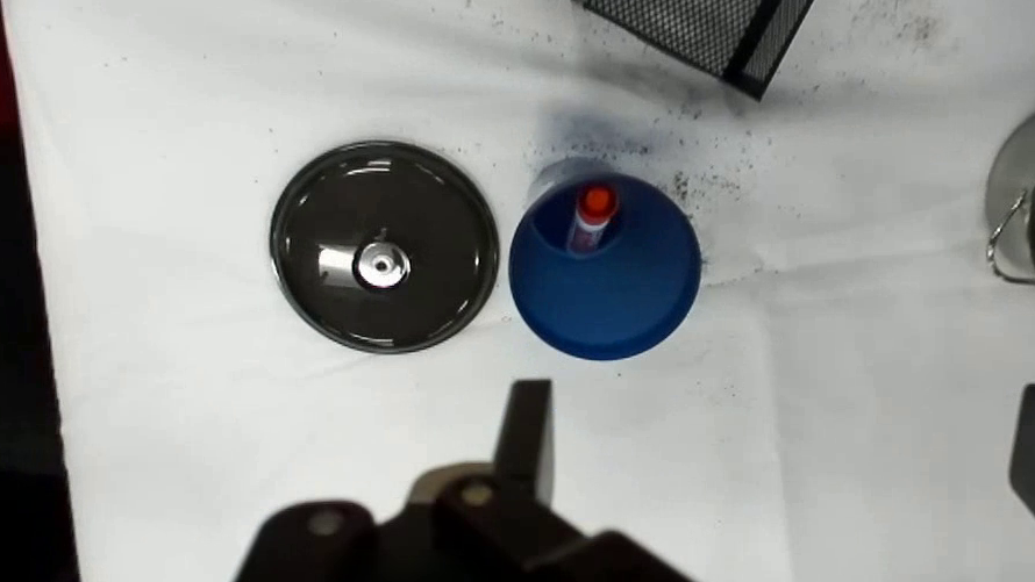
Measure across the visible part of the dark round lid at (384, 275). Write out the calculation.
Real size ≈ 12.0 cm
Edge pixels: (384, 142), (384, 352)
Apparent size = 352 − 142 = 210 px
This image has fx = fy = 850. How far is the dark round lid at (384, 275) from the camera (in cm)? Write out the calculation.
Depth = focal length × real size / apparent size = 850 × 12.0 / 210 = 48.6 cm
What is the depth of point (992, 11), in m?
0.476
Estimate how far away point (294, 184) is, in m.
0.445
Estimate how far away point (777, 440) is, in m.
0.558
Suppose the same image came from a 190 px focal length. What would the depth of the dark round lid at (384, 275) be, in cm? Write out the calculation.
Depth = focal length × real size / apparent size = 190 × 12.0 / 210 = 10.9 cm
